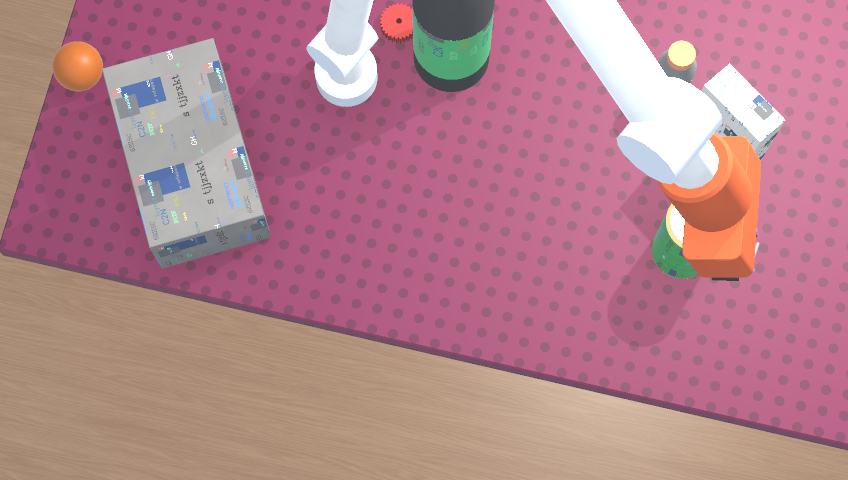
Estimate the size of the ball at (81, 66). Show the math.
True size ≈ 5.5 cm
Edge pixels: (52, 66), (102, 66)
Apparent size = 102 − 52 = 50 px
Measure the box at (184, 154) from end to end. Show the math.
True size ≈ 22.8 cm
Edge pixels: (156, 54), (213, 253)
Apparent size = √((213 − 156)² + (253 − 54)²) = 207 px
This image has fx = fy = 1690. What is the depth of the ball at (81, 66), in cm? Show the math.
Depth = focal length × true size ÷ apparent size = 1690 × 5.5 ÷ 50 = 185.9 cm
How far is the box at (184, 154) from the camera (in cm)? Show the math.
Depth = focal length × true size ÷ apparent size = 1690 × 22.8 ÷ 207 = 186.1 cm
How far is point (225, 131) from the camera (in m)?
1.838
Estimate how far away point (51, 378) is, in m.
2.775
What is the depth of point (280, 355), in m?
2.785
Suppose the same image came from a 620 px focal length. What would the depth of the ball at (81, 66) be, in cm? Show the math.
Depth = focal length × true size ÷ apparent size = 620 × 5.5 ÷ 50 = 68.2 cm
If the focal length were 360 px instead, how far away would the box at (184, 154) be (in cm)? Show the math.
Depth = focal length × true size ÷ apparent size = 360 × 22.8 ÷ 207 = 39.7 cm
